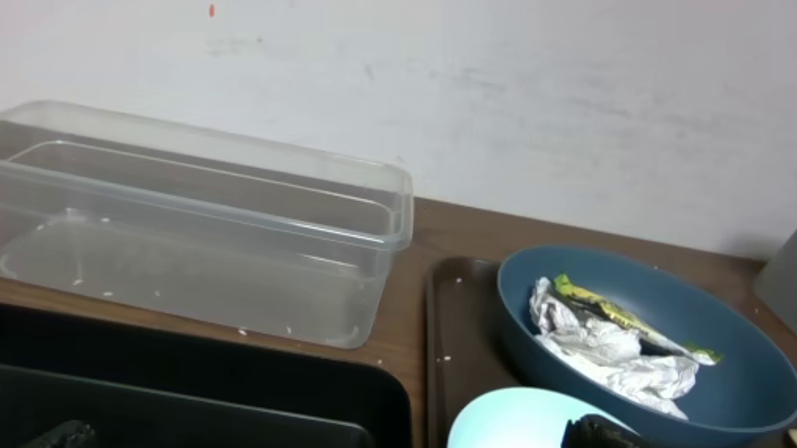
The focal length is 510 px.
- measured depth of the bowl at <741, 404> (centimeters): 33.8
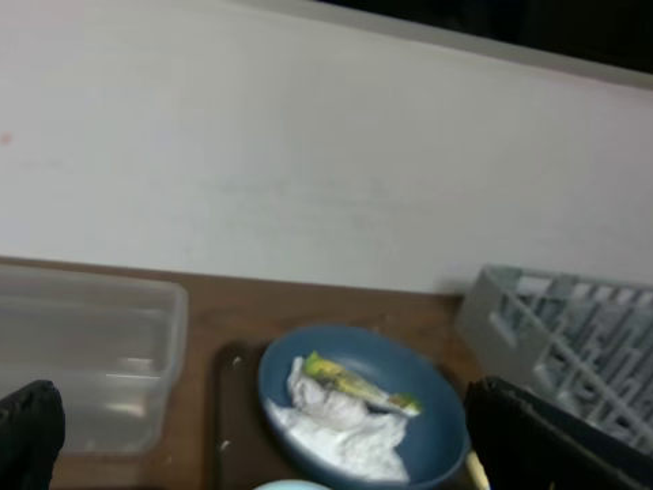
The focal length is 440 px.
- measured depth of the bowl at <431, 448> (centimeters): 41.3
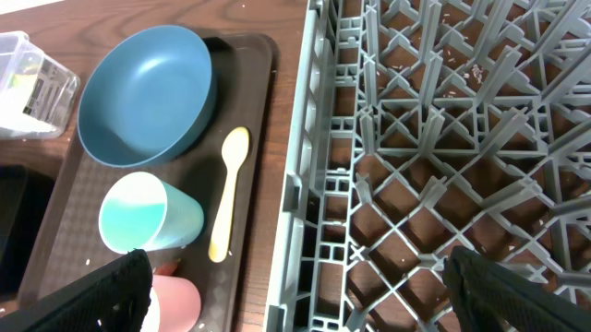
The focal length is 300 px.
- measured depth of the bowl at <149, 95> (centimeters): 43.5
